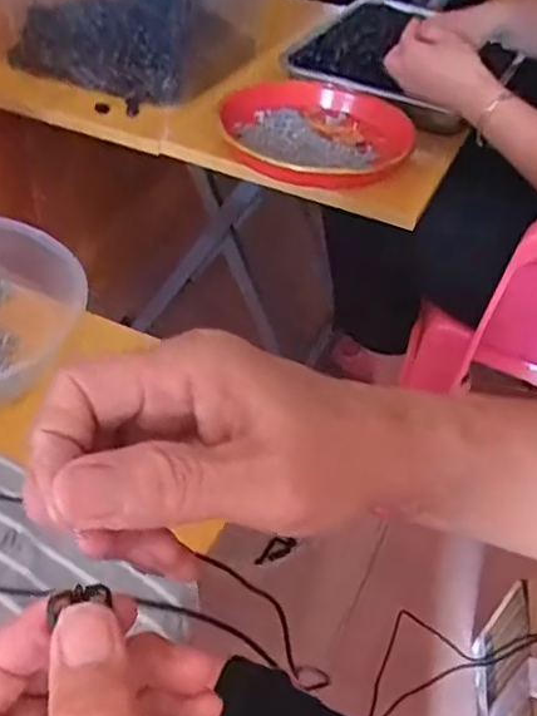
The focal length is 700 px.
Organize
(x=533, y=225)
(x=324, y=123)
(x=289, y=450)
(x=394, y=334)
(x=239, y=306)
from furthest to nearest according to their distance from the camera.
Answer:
(x=239, y=306) > (x=394, y=334) > (x=324, y=123) > (x=533, y=225) > (x=289, y=450)

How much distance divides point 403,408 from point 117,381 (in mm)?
90

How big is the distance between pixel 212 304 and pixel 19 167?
0.352 m

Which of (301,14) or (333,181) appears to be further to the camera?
(301,14)

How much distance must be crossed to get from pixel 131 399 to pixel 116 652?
7.1 cm

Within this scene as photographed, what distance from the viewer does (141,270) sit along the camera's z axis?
1134 millimetres

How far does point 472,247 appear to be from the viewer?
2.723 feet

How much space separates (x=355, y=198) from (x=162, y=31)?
36.1 cm

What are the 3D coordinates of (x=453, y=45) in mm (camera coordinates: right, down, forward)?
(198, -333, 821)

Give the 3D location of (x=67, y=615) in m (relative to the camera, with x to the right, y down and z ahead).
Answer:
(-0.053, 0.068, 0.174)

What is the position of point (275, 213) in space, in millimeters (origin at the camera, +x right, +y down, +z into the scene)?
(9, -215, 1100)

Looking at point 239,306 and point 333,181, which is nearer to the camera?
point 333,181

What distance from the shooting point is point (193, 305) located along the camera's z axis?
1170mm

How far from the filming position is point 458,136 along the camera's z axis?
0.826 metres

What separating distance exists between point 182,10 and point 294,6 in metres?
0.301

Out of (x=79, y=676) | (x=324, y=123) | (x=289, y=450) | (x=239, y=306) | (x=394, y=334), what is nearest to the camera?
(x=79, y=676)

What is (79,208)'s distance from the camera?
42.39 inches

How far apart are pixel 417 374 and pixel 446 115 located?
1.108ft

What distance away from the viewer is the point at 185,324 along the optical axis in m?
1.193

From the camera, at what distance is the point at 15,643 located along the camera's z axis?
17.4cm

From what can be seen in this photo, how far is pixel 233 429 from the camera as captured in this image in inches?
8.04

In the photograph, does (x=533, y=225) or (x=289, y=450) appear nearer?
(x=289, y=450)

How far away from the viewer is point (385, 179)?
0.765 meters
